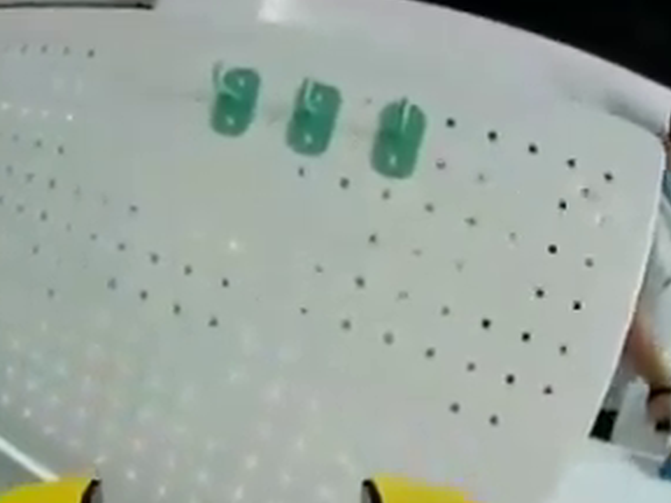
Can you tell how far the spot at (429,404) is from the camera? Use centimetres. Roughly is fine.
28 centimetres or so.

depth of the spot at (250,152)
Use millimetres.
It's about 293 millimetres away.

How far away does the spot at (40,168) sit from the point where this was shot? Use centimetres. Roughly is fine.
It's roughly 32 centimetres from the lens.

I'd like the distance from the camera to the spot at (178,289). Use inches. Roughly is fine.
The depth is 12 inches.

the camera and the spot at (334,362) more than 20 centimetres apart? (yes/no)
Yes.

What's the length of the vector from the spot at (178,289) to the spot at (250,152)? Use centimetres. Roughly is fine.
Around 10 centimetres, point to point.

